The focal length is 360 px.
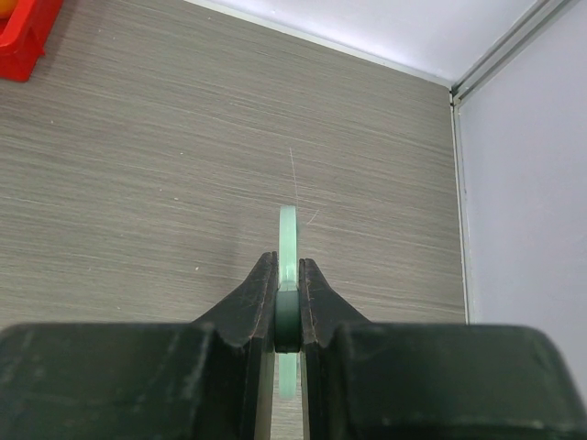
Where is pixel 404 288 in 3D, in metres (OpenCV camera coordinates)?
(0.148, 0.093, 0.487)

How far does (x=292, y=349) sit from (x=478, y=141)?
2.045 feet

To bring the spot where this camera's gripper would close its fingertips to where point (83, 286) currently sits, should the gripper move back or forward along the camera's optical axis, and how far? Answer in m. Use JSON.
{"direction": "forward", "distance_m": 0.229}

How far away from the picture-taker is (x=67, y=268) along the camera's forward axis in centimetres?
38.0

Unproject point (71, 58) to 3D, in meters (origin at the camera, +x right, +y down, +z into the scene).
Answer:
(-0.292, -0.212, 0.465)

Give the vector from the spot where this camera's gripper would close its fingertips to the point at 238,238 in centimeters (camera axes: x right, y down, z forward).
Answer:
(-6.7, 0.6, 29.6)

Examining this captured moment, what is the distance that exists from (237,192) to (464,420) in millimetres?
449

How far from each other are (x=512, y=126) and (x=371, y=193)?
0.814 feet

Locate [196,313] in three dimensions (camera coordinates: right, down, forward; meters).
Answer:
(-0.110, 0.106, 0.402)

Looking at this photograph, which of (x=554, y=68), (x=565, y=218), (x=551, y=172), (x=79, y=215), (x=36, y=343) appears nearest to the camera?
(x=36, y=343)

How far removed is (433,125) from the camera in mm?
612

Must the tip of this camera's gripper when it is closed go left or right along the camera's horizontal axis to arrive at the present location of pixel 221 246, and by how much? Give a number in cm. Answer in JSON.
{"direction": "left", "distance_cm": 8.6}

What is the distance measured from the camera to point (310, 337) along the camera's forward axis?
0.067m

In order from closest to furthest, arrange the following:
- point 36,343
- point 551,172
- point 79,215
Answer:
1. point 36,343
2. point 79,215
3. point 551,172

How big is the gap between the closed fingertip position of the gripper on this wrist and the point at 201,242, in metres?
0.302

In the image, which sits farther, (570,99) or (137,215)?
(570,99)

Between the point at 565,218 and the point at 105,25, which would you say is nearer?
the point at 565,218

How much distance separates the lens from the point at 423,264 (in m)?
0.509

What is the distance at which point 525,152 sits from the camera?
1.695ft

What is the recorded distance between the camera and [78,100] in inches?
17.64

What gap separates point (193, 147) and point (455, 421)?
0.478 m

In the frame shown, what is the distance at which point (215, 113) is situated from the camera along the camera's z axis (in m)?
0.498

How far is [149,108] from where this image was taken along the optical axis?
1.549 ft

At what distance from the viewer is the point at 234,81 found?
1.724 feet

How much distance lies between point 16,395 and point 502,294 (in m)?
0.574

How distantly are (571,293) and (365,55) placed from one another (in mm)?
476

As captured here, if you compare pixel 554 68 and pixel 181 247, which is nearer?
pixel 181 247
